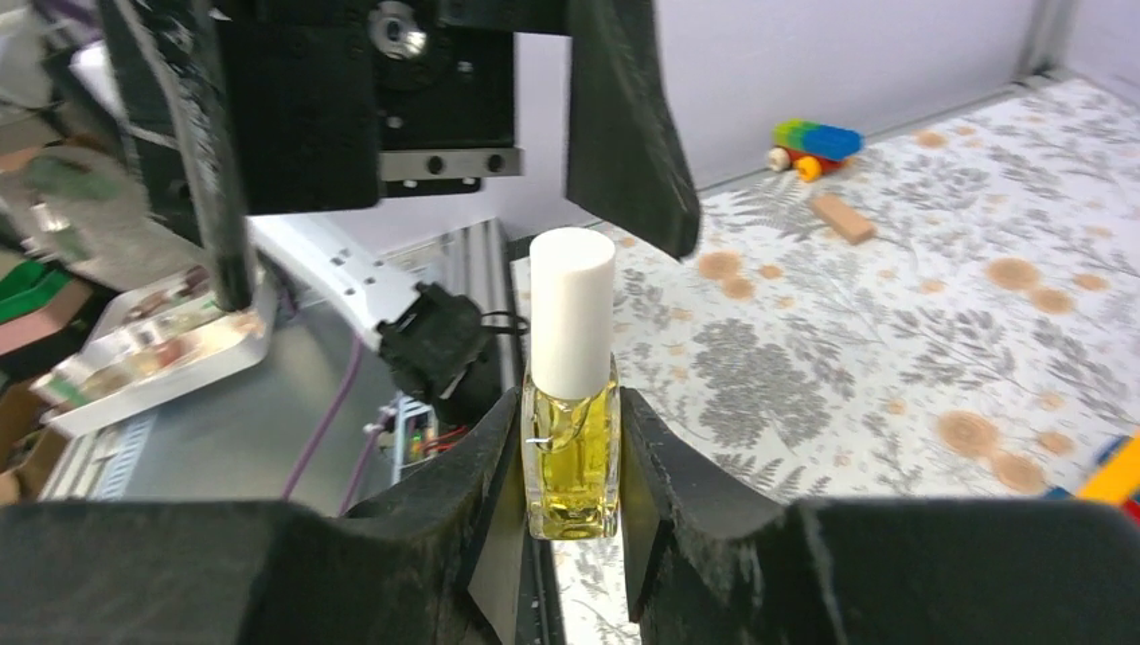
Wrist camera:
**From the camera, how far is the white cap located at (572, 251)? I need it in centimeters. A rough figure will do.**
about 10 cm

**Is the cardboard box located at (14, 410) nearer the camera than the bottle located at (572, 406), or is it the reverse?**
the bottle

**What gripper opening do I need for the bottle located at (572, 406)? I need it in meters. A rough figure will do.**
about 0.02 m

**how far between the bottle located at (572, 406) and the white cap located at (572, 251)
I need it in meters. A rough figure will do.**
about 0.03 m

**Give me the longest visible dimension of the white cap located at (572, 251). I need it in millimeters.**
about 32 mm

